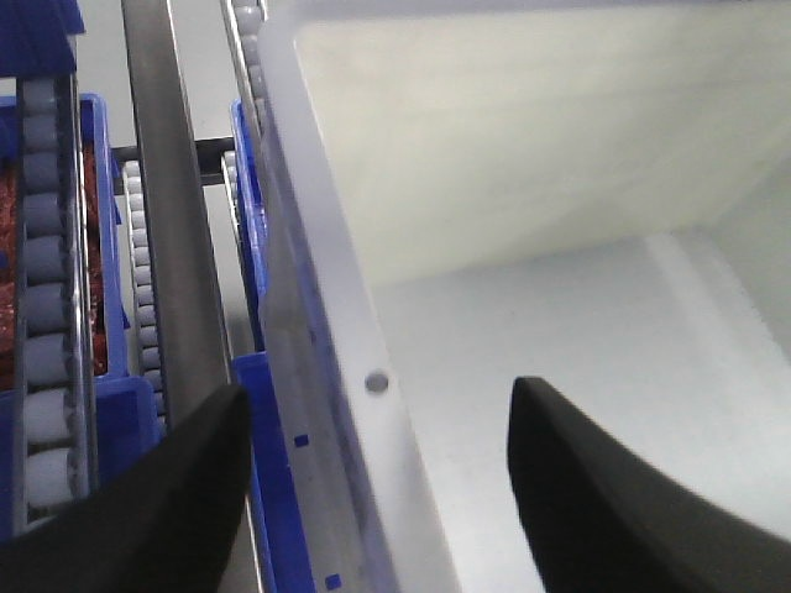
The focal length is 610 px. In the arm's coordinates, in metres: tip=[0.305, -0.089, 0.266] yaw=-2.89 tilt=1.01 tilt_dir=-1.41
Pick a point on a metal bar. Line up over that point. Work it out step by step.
Metal bar: pixel (193, 342)
Spot straight below the gripper: (347, 501)
Error right in the image ≈ -0.076 m
Error up in the image ≈ 0.133 m
Image right, in the arm's axes = (cos(yaw), sin(yaw)) = (cos(-2.89), sin(-2.89)) = (-0.969, -0.249)
Image up, in the arm's axes = (-sin(yaw), cos(yaw)) = (0.249, -0.969)
Move = error right · image right + error up · image up = -0.076 · (-0.969, -0.249) + 0.133 · (0.249, -0.969) = (0.107, -0.110) m
Goal = tip + move = (0.305, -0.089) + (0.107, -0.110) = (0.412, -0.199) m
Length of the move = √(0.107² + (-0.110)²) = 0.153 m
Lined up before the move (within 0.02 m)? 0.153 ≥ 0.02, so no
